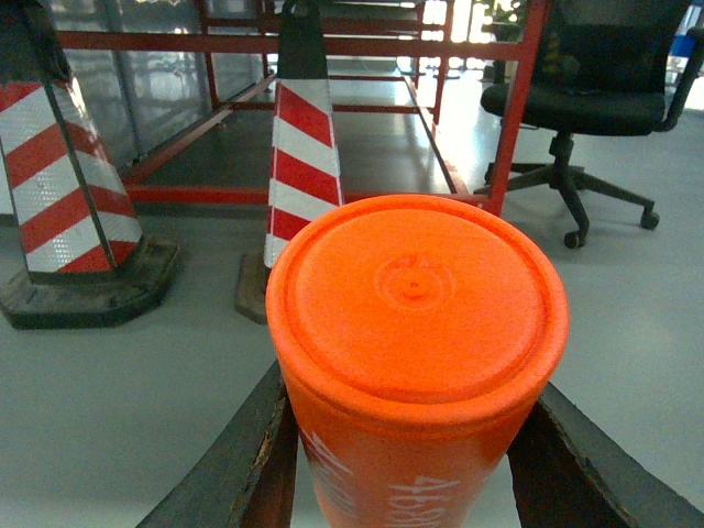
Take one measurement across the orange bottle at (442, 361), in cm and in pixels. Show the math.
Real span ≈ 4.0 cm
Endpoints: (278, 361), (559, 361)
Span in pixels = 559 - 278 = 281 px
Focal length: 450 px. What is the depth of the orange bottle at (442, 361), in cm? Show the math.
Depth = focal length · real span / span in pixels = 450 · 4.0 / 281 = 6.4 cm
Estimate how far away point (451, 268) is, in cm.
6.9
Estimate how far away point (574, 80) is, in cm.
157.4
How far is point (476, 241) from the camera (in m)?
0.072
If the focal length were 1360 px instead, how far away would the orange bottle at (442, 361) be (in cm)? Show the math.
Depth = focal length · real span / span in pixels = 1360 · 4.0 / 281 = 19.4 cm
